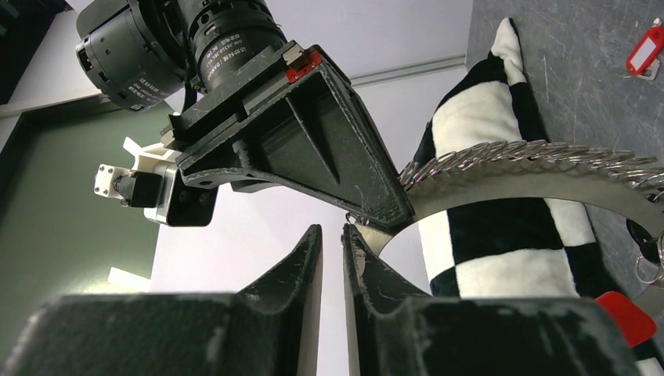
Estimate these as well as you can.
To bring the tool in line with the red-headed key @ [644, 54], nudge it right.
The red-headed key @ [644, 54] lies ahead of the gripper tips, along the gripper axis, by 21.5 cm.
